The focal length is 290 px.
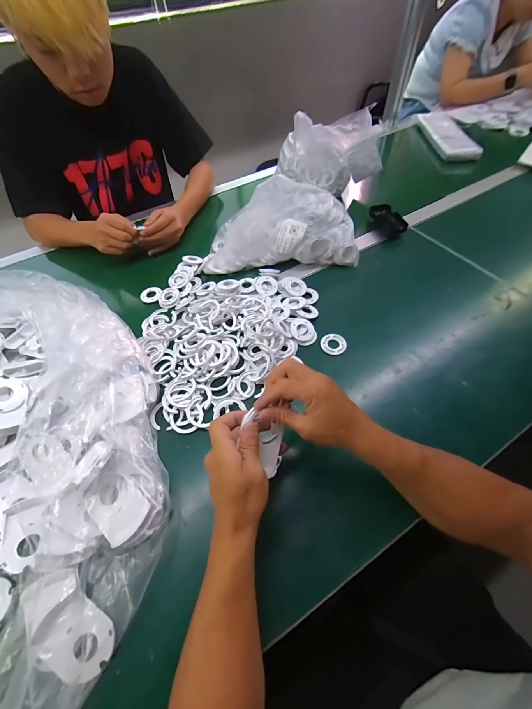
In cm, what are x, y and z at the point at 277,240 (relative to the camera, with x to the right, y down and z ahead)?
(2.4, -23.9, 61.9)

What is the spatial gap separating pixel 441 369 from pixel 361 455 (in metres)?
0.25

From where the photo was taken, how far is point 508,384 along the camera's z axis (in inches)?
18.82

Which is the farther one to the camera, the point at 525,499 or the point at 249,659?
the point at 525,499

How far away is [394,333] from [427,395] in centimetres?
14.3

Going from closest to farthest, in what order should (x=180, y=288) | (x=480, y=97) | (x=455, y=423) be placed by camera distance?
(x=455, y=423) < (x=180, y=288) < (x=480, y=97)

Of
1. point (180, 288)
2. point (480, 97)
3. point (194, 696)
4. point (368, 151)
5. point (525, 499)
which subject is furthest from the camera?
point (480, 97)

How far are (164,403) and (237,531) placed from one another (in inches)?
9.12

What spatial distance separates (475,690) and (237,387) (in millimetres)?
422

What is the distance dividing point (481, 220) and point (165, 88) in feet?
3.16

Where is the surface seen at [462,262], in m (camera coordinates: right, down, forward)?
(0.409, -0.193, 0.614)

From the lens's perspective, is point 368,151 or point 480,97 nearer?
point 368,151

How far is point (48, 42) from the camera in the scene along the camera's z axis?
486 millimetres

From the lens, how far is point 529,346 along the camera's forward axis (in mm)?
512

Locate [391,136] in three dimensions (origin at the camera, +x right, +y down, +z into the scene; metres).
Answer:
(0.459, -0.798, 1.077)

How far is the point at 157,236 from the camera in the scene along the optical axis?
66.3 centimetres

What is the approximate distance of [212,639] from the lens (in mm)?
270

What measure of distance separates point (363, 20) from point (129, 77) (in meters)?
1.57

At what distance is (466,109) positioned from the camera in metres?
1.12

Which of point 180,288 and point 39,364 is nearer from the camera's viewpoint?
point 39,364

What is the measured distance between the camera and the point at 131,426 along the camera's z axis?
41.2 cm

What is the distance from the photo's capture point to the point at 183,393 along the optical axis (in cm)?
48.0

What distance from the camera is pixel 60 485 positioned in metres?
0.40
